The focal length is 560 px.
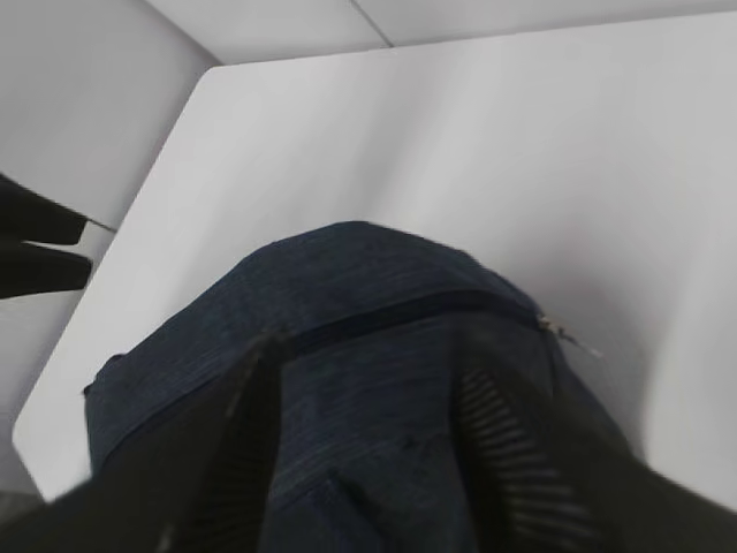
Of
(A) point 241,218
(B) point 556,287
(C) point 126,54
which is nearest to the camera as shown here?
(B) point 556,287

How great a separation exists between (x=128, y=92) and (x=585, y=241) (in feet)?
2.356

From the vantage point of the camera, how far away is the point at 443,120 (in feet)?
1.677

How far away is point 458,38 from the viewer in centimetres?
54.8

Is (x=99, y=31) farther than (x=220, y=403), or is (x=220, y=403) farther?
(x=99, y=31)

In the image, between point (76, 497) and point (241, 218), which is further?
point (241, 218)

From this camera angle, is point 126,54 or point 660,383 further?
point 126,54

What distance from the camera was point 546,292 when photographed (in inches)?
14.97

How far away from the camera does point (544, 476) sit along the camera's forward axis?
0.231ft

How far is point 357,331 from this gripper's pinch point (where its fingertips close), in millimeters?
92

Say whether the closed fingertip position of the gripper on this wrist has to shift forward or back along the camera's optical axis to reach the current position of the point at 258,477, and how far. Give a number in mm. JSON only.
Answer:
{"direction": "back", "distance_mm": 21}

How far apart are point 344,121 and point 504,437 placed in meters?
0.550

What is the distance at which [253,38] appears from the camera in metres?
0.757

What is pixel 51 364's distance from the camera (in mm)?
805

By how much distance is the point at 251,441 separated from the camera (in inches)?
3.71

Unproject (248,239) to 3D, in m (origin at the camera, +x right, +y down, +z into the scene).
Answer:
(-0.137, -0.018, 0.629)

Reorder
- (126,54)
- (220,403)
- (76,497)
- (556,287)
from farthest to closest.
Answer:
(126,54)
(556,287)
(220,403)
(76,497)

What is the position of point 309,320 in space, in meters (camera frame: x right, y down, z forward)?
(-0.024, 0.025, 0.215)

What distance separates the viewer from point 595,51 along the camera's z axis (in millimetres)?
438

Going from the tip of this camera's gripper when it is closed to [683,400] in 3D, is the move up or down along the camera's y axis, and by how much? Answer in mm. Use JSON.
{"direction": "down", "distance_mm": 52}

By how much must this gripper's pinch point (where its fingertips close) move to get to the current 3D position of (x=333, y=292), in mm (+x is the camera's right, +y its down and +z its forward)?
(-14, -11, 102)

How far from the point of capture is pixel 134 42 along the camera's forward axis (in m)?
0.827

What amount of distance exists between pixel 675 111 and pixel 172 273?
566 mm

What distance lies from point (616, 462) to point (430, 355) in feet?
0.452

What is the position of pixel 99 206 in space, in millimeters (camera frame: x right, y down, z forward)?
(-405, -72, 849)

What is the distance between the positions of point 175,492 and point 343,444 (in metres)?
0.134

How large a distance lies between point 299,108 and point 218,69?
0.263 m
